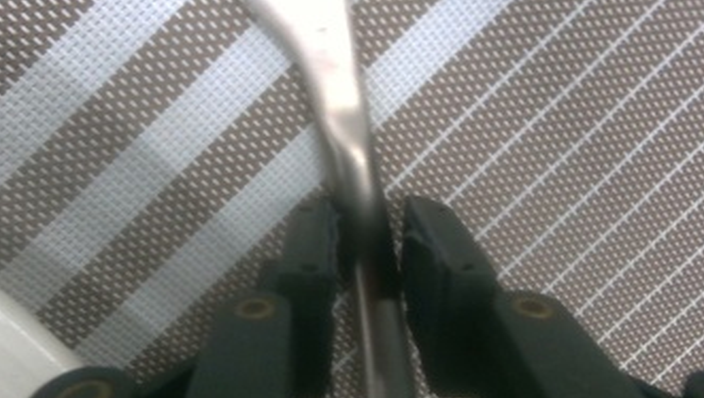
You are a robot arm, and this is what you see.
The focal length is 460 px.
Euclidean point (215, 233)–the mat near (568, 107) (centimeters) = 9.0
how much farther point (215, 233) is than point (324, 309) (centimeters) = 3.3
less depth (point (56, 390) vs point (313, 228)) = point (56, 390)
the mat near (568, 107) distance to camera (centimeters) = 11.6
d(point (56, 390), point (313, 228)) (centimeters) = 4.5
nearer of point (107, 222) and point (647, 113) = point (107, 222)
